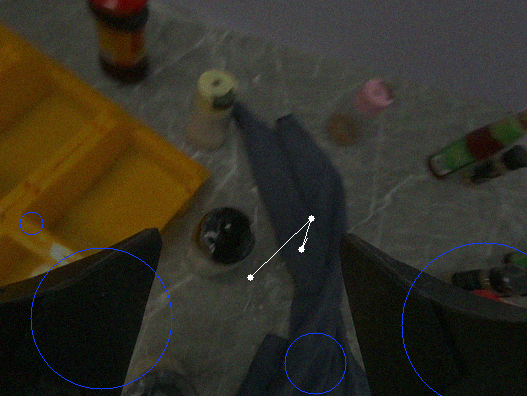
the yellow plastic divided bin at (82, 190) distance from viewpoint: 37.8 centimeters
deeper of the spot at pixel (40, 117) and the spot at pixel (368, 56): the spot at pixel (368, 56)
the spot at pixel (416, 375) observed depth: 7.6 centimeters
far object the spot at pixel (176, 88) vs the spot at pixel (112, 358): the spot at pixel (176, 88)
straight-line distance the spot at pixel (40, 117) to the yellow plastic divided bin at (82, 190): 11.5 centimeters
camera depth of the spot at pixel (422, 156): 59.9 centimeters
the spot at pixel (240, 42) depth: 54.9 centimeters
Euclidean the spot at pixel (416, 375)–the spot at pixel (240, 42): 57.3 centimeters
